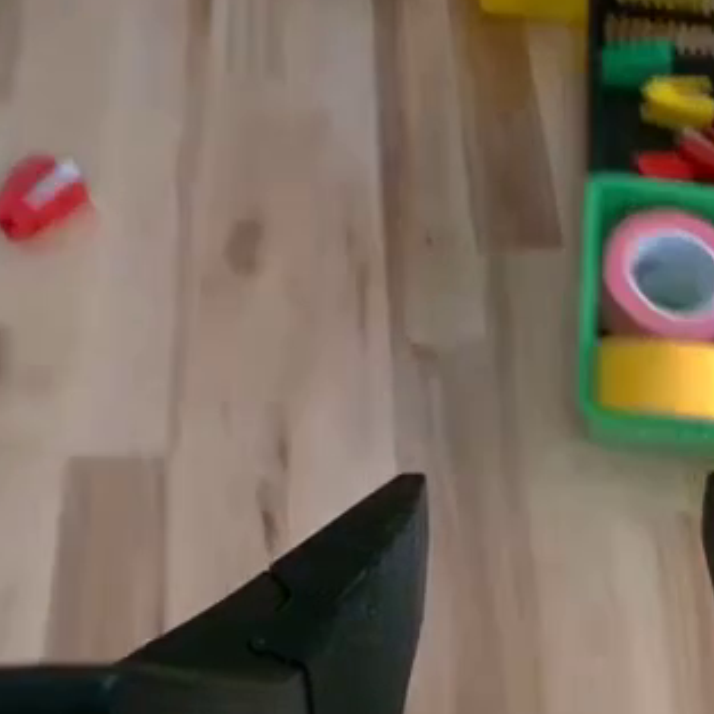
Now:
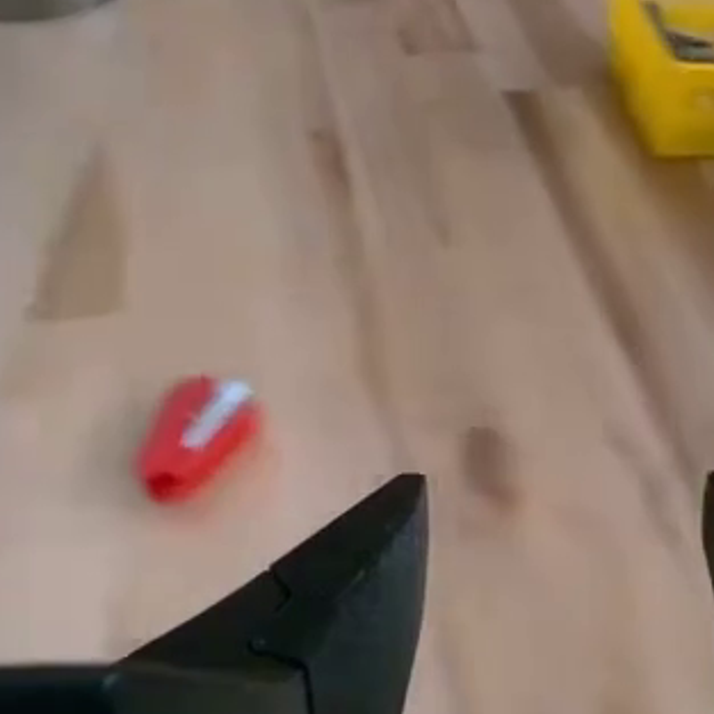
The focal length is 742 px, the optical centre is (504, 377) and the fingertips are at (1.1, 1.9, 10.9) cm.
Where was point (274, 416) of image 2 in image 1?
[102, 192]
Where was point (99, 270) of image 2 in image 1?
out of view
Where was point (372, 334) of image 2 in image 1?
[191, 141]
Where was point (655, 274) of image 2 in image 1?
[437, 116]
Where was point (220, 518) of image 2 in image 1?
[50, 255]
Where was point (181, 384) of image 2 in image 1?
[28, 159]
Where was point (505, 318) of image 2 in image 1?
[298, 142]
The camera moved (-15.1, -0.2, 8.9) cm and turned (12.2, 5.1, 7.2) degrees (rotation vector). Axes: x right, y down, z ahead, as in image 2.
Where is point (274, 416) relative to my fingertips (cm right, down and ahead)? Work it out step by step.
In image 1: (102, 192)
Lens distortion: small
Corrected for the turn = (102, 192) rotated by (-12.2, -5.1, -7.2) degrees = (12, 405)
Shift in x = 12 - 274 = -262 px
Pixels from centre = 12 - 504 = -492 px
Depth = (focal length × move right - pixels from centre × move ahead) / shift = (742 × (-15.1) - (-492) × 8.9) / (-262) = (-11204.2 - (-4378.8)) / (-262) = -6825.4 / (-262) = 26.1 cm
Right of the camera = (x - centre x) × depth / focal length = (274 - 504) × 26.1 / 742 = -8.1 cm
Down from the camera = (y - centre y) × depth / focal length = (416 - 377) × 26.1 / 742 = 1.4 cm
From the fingertips = (right, down, depth) - fingertips = (-8.1, 1.4, 26.1) - (1.1, 1.9, 10.9) = (-9.2, -0.5, 15.2) cm
Between the fingers? no
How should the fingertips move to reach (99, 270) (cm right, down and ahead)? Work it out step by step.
In image 1: out of view, so can't triangulate
Depth by eye ≈ 28.6 cm
Right of the camera ≈ -15.8 cm
Down from the camera ≈ -4.2 cm
From the fingertips = (right, down, depth) - fingertips = (-15.8, -4.2, 28.6) - (1.1, 1.9, 10.9) = (-16.9, -6.1, 17.7) cm
Between the fingers? no
